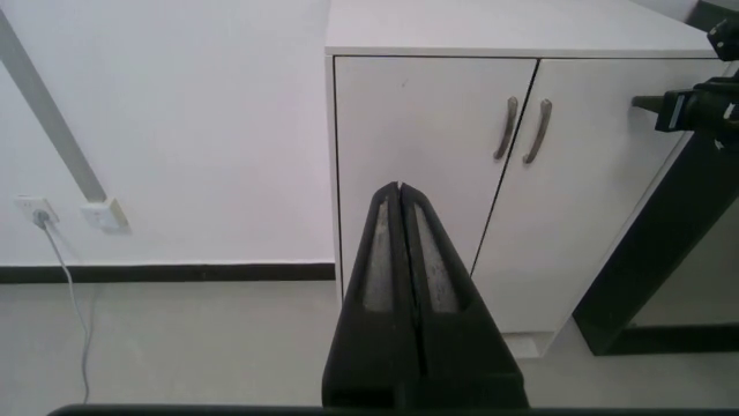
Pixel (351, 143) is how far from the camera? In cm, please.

About 45.2 centimetres from the camera.

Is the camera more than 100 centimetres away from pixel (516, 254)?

no

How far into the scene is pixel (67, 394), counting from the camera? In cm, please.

It's roughly 79.0 centimetres from the lens.

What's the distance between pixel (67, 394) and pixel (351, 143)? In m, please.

Around 0.840 metres, point to point.

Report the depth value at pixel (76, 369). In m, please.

Roughly 0.831 metres from the viewpoint.

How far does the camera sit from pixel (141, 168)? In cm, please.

Somewhere near 76.2 centimetres.

